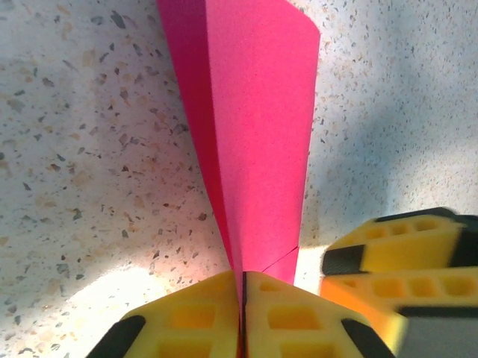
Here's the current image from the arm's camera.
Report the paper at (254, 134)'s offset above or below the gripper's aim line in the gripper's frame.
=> Up by 0.034m.
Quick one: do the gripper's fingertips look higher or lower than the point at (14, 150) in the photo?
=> Lower.
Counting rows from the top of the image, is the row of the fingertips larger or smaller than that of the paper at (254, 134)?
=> Larger.
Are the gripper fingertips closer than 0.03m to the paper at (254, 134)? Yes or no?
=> No.
